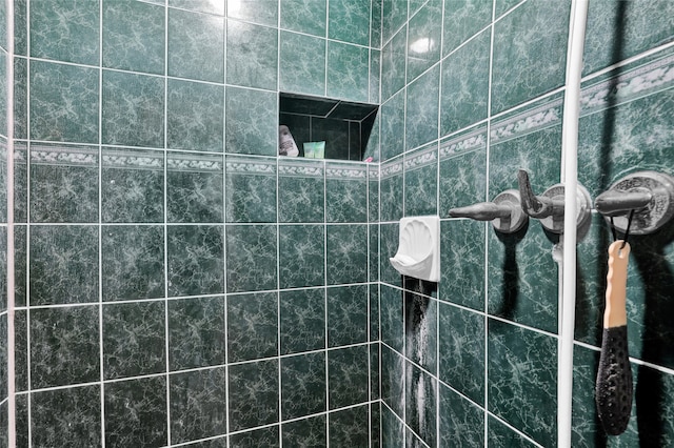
Check the length of the black brush seen at 614,349. [m] Leave out the unit. -> 0.238
For my depth test, please say which of the shelf in tile niche seen at 328,124 and the black brush seen at 614,349 is the farther object. -> shelf in tile niche
Which is farther from the spot the photo was taken from, the white soap dish seen at 419,248 or the chrome faucet handle seen at 496,211? -> white soap dish
Could you tell me whether the chrome faucet handle seen at 496,211 would fit into a gap 0.024 meters wide? -> no
In the real world, how long is the shelf in tile niche seen at 328,124? [m] Leave out the unit. -> 0.287
would the white soap dish seen at 419,248 be more than 0.056 meters across -> yes
